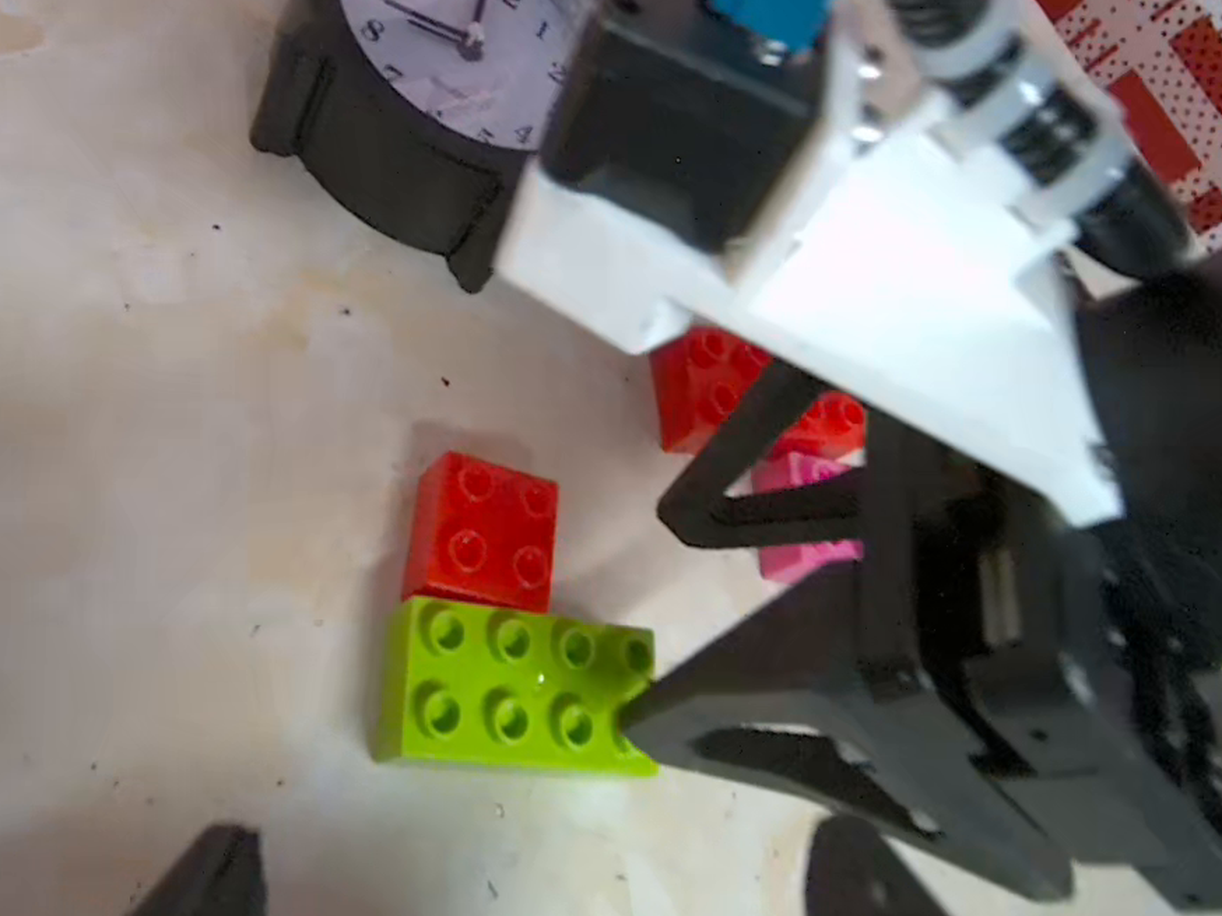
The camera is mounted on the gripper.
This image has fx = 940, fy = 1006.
1. For this photo, is the small red brick at [484, 523] or the black clock at [436, 58] closer to the camera?
small red brick
2. width of the small red brick at [484, 523] in m?
0.035
3. depth from camera for the loose lime brick at [512, 687]
Measure in m.
0.214
